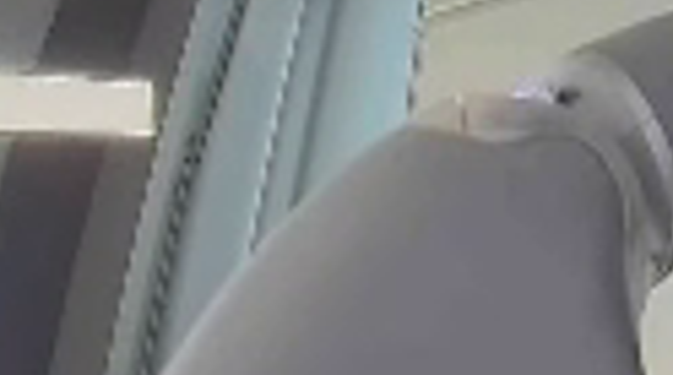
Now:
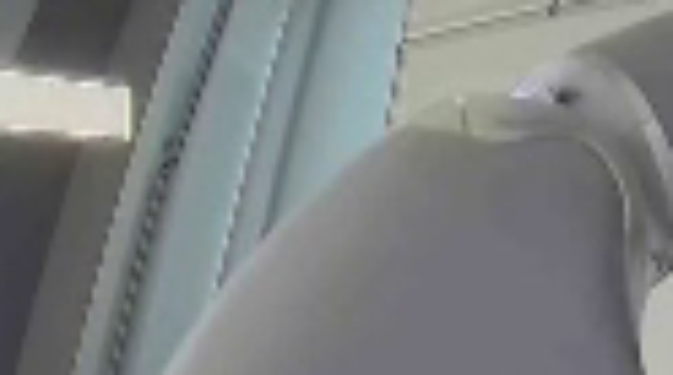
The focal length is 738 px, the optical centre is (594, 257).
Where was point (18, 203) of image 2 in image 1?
[47, 201]
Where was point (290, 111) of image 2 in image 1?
[311, 98]
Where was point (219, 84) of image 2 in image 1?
[240, 75]
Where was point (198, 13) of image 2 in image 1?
[216, 7]
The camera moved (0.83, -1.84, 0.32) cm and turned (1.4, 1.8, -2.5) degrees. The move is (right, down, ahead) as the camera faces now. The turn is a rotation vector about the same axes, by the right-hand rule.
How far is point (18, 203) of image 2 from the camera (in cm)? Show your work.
Match in image 1: (47, 201)
Lens distortion: too large to triangulate
Depth: about 133.5 cm
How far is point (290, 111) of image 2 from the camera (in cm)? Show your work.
Match in image 1: (311, 98)
Lens distortion: too large to triangulate
Depth: about 190.8 cm
